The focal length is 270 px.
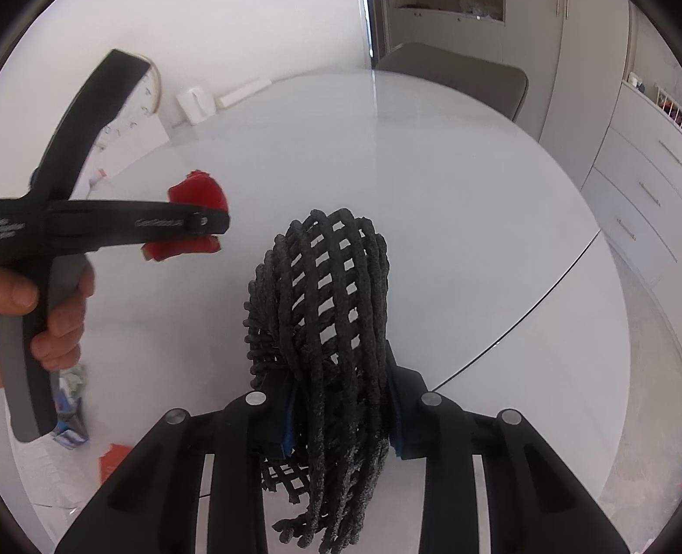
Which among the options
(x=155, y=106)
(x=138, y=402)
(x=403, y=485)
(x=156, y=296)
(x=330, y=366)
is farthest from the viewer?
(x=155, y=106)

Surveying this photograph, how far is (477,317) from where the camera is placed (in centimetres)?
18.6

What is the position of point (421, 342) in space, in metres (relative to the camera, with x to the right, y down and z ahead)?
(0.057, 0.046, 0.182)

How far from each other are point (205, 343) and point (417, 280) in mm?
182

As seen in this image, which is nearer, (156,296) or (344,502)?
(344,502)

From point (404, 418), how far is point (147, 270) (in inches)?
12.32

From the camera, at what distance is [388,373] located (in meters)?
0.092

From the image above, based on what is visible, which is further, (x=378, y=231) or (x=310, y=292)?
(x=378, y=231)

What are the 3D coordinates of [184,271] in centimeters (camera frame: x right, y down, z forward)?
(-16.3, -0.6, 24.7)

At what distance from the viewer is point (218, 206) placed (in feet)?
0.629

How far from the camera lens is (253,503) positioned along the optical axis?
4.0 cm

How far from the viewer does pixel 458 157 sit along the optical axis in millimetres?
299

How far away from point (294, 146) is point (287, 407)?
1.187ft

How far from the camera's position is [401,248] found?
229 mm

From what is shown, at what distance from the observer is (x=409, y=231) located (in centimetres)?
23.9

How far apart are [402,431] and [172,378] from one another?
204mm

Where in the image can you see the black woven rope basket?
(327, 326)

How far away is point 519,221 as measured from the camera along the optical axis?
23.4 cm
